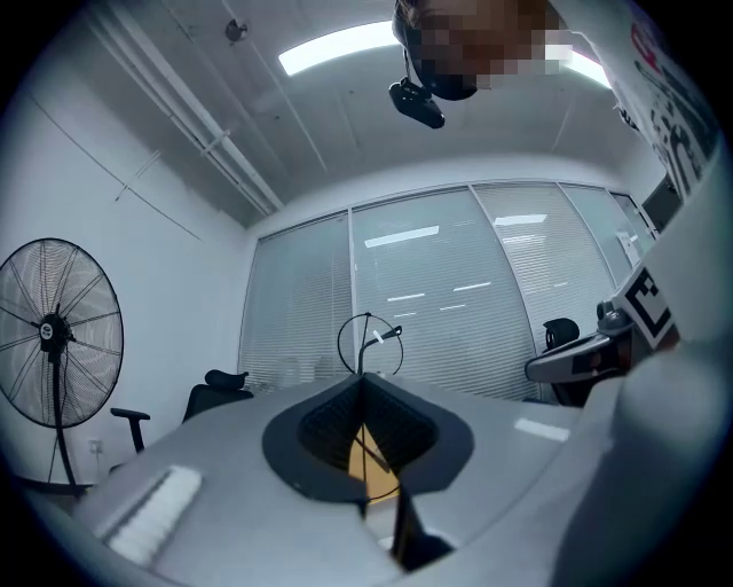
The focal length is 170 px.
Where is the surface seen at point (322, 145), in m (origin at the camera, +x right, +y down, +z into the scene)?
(-0.515, -1.875, 1.797)

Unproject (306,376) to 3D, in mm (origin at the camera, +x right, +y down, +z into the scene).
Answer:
(-391, 595, 1097)

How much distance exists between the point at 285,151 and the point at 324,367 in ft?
8.529

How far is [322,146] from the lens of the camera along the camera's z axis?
181.2 centimetres

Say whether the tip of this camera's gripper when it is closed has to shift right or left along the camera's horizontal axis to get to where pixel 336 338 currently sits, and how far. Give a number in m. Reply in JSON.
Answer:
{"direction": "left", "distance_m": 0.188}

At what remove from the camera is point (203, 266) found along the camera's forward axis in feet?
4.083

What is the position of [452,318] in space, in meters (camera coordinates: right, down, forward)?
(0.554, 0.167, 0.983)

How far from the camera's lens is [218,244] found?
143.4 cm

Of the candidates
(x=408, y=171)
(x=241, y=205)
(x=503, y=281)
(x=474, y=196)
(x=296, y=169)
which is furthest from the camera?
(x=296, y=169)

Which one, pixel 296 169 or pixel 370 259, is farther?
pixel 296 169

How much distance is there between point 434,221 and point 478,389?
1.197m

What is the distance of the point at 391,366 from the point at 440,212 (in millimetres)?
1217

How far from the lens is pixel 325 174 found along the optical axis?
1.846 m

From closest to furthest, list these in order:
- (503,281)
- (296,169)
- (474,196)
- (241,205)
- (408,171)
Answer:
(503,281) < (474,196) < (408,171) < (241,205) < (296,169)

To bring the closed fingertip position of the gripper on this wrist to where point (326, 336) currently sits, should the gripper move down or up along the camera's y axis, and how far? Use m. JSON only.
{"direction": "down", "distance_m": 0.262}

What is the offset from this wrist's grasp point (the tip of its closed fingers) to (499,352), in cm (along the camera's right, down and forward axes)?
(80.4, 31.1, 72.4)

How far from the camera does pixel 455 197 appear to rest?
4.199ft

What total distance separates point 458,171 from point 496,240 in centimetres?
86.7

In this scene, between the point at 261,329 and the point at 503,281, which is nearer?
the point at 503,281

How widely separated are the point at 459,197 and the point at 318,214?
4.268 feet

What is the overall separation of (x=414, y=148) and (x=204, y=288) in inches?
104.12

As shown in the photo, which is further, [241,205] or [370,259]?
[241,205]

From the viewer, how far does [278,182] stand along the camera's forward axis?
2.102 m

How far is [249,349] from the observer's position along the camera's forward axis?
1.298 metres

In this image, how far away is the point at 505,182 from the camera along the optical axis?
1.188 meters

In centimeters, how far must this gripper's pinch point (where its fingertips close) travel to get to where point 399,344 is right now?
97.2

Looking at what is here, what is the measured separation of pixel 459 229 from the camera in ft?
3.839
